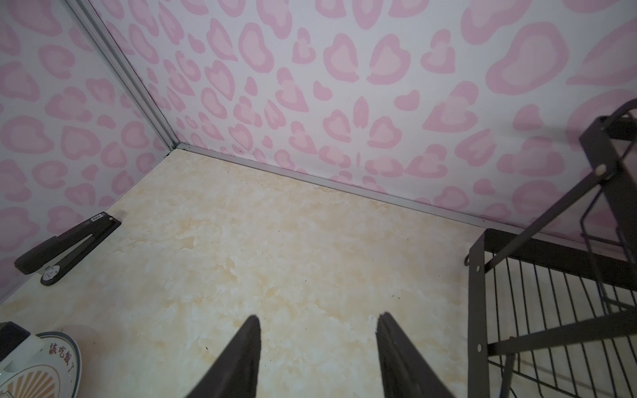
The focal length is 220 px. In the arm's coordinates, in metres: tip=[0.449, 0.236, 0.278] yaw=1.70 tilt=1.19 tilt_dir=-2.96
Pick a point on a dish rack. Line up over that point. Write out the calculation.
Dish rack: pixel (554, 296)
Going straight down, the gripper lands at: (338, 382)
Error right in the picture ≈ 0.307 m
Error up in the picture ≈ 0.083 m
Picture right, in the arm's axes = (cos(yaw), sin(yaw)) = (cos(1.70), sin(1.70)) = (-0.129, 0.992)
Picture up, in the arm's axes = (-sin(yaw), cos(yaw)) = (-0.992, -0.129)
Move = error right × picture right + error up × picture up = 0.307 × (-0.129, 0.992) + 0.083 × (-0.992, -0.129) = (-0.122, 0.294) m
Goal = tip + move = (0.449, 0.236) + (-0.122, 0.294) = (0.327, 0.530) m
Distance to move = √((-0.122)² + 0.294²) = 0.318 m
Lined up to begin with (within 0.02 m)? 0.318 ≥ 0.02, so no
